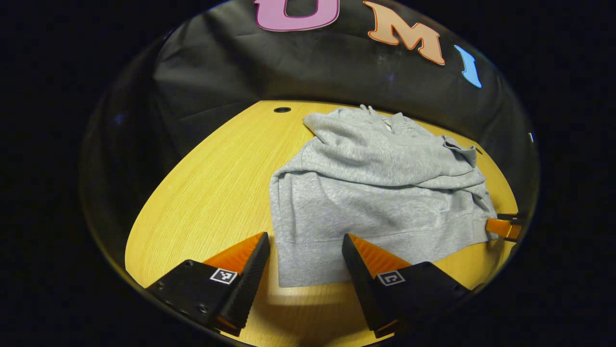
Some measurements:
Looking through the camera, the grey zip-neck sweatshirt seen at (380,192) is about 0.19 metres away.
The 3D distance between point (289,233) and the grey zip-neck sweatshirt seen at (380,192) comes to 0.13 metres.
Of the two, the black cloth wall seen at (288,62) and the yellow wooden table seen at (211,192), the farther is the black cloth wall.
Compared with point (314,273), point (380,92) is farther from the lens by 0.31 metres.
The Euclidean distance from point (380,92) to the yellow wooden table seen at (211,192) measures 0.59 metres.
